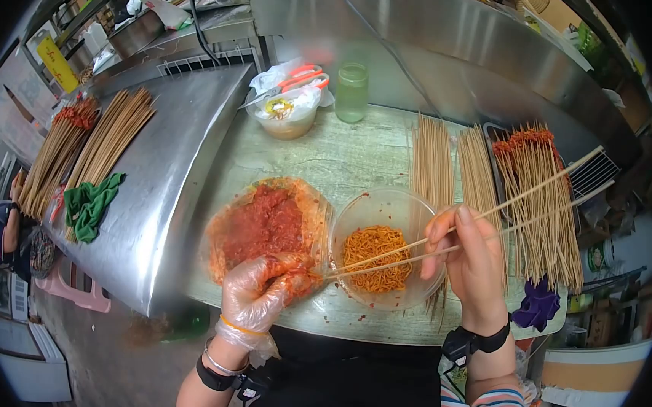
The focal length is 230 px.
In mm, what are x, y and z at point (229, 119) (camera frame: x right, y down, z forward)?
(-213, -189, 464)

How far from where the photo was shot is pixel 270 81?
0.459 m

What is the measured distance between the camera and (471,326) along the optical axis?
0.714 ft

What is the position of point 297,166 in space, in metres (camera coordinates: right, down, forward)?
(-0.061, -0.079, 0.492)

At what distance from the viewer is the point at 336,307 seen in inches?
14.88

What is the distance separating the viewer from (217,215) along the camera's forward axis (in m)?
0.373

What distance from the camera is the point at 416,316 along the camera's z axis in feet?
1.199

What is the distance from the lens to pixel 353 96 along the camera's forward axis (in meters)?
0.476

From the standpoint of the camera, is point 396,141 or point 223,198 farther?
point 396,141

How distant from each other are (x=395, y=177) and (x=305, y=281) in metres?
0.325

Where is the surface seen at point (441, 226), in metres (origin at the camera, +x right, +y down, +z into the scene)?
(0.105, 0.020, 0.193)

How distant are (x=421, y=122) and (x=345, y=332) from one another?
0.510 meters

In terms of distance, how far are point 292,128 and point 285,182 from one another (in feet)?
0.490

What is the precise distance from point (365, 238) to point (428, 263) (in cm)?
18.5

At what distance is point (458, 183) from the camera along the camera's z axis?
0.469 metres

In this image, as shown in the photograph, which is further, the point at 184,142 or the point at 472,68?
the point at 472,68

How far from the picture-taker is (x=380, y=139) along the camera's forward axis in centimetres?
51.9

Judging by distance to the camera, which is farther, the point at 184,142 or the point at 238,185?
the point at 238,185

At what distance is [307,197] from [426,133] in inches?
13.54

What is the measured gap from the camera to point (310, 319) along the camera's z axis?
14.57 inches

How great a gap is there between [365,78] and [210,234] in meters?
0.430
